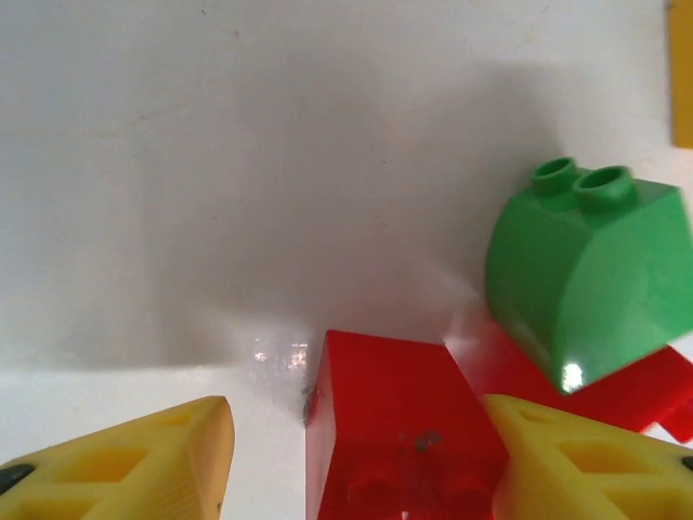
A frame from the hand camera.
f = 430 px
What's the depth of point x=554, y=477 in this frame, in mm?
Somewhere near 61mm.
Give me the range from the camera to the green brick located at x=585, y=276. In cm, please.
The depth is 7.4cm.
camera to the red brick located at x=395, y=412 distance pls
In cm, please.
About 7.7cm.
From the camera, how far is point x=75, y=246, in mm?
Point x=75, y=246 sits about 93mm away.
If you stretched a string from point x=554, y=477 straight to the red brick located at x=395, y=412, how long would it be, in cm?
approx 2.7cm
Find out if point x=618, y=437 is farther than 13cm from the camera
no
